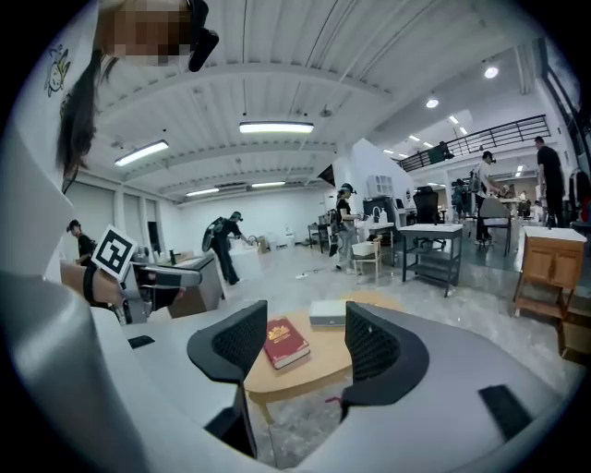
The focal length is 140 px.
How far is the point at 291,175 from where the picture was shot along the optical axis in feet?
15.28

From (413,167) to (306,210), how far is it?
4.84 meters

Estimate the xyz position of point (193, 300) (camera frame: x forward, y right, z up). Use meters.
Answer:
(1.138, -1.123, -0.671)

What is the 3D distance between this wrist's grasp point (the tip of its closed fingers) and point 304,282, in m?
2.33

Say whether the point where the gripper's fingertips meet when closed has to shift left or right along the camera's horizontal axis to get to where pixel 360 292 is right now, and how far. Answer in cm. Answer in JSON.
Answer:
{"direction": "right", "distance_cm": 43.3}

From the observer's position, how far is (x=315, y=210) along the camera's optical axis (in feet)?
18.27

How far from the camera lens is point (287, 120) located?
7.023 ft

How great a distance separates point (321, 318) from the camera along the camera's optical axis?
0.67m

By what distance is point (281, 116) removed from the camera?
79.47 inches

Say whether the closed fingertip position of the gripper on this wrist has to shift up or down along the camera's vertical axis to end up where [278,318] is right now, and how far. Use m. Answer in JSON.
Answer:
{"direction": "down", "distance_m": 0.419}

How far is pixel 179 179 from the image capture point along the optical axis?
10.910 ft

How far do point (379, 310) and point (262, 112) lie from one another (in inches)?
110.45

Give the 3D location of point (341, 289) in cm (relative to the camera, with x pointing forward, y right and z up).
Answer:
(188.4, 54.8, -77.6)

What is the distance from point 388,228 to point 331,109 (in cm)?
235.5

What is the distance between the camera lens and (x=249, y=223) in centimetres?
501.3

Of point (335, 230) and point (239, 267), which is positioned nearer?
point (335, 230)

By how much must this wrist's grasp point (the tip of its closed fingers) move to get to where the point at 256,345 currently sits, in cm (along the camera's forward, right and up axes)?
(-2.8, -2.5, -2.3)

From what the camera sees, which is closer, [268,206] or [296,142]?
[296,142]

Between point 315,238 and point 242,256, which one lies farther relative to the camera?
point 315,238

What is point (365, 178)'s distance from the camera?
148.45 inches

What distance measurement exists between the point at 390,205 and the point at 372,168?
2.04m

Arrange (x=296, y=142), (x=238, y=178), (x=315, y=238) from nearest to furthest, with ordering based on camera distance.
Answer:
(x=296, y=142) < (x=238, y=178) < (x=315, y=238)

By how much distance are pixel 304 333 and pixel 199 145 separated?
11.715 ft

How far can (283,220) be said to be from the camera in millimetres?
5342

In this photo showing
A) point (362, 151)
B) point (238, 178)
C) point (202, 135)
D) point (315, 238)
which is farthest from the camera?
point (315, 238)

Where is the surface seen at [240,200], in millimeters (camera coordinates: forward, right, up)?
(4917, -2349, 1302)

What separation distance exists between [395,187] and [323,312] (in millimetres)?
5098
